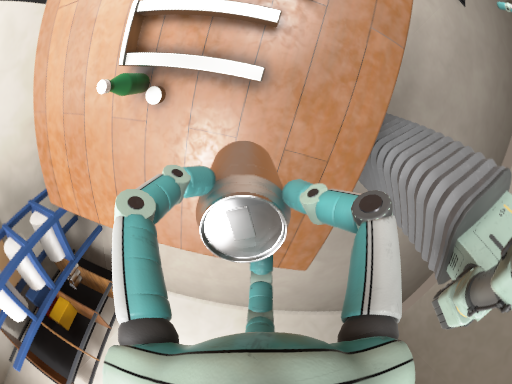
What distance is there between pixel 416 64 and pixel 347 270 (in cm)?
232.6

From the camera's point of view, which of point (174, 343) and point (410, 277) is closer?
point (174, 343)

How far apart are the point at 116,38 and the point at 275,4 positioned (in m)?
0.469

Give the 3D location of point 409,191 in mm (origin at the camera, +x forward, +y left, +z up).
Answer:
(474, -462, 2)

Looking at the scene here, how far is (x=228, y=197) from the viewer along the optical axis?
0.353ft

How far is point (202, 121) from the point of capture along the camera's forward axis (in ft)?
1.682

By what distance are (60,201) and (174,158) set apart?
761mm

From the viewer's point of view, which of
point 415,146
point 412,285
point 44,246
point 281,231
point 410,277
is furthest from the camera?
point 412,285

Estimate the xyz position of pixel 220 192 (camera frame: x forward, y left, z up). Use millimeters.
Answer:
(114, 21, 0)

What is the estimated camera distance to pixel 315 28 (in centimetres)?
37.8

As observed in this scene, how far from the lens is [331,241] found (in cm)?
188.8

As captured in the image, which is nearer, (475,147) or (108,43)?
(108,43)

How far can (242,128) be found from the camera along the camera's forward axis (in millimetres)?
524

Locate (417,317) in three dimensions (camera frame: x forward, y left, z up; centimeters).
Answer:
(279.7, -367.2, -285.3)

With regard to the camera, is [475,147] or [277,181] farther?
[475,147]

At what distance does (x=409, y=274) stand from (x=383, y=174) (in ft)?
9.812

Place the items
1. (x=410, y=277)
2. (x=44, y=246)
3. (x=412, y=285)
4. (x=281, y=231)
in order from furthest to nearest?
1. (x=412, y=285)
2. (x=410, y=277)
3. (x=44, y=246)
4. (x=281, y=231)

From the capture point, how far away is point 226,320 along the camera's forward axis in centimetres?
230.0

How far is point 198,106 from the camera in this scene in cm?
49.1

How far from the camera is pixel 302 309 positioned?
263.4 centimetres

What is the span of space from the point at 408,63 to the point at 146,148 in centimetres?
184.9

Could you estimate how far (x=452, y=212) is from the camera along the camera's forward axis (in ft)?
0.996

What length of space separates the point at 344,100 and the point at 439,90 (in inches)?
65.40
